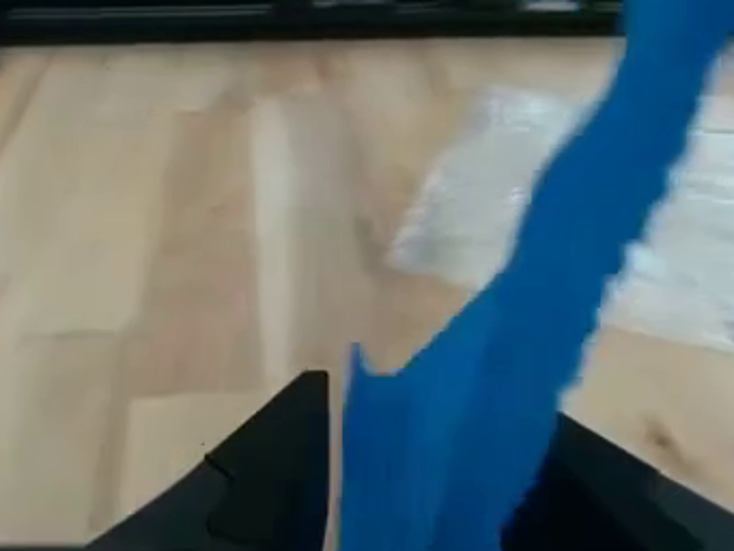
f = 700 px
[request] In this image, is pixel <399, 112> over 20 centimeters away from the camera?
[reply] Yes.
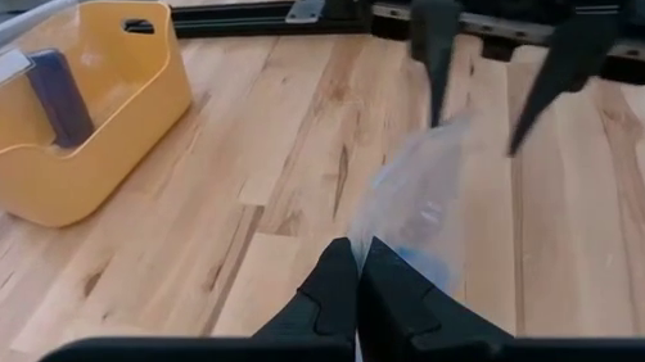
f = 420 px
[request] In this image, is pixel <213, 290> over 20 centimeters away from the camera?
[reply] Yes.
